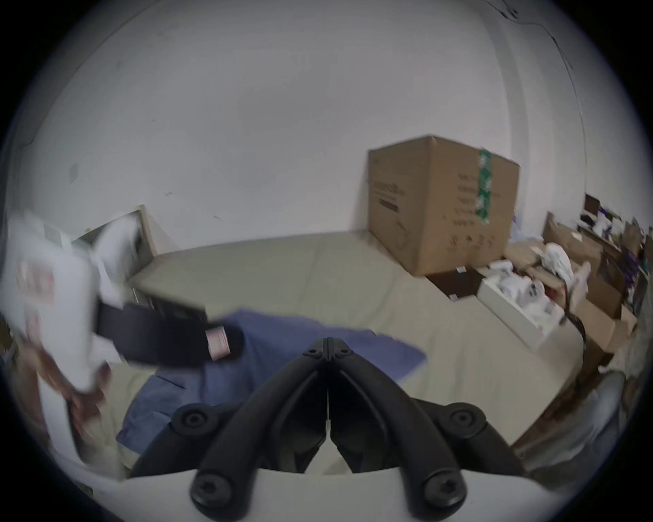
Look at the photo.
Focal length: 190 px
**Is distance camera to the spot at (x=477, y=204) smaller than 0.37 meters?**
no

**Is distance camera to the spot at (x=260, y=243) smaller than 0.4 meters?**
no

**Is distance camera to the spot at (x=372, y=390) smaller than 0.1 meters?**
yes

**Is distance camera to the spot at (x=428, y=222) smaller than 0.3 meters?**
no

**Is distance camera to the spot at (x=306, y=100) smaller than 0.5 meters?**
no

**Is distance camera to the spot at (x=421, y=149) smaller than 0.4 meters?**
no

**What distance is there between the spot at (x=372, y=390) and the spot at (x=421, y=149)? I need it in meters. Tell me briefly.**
Around 0.663 meters.

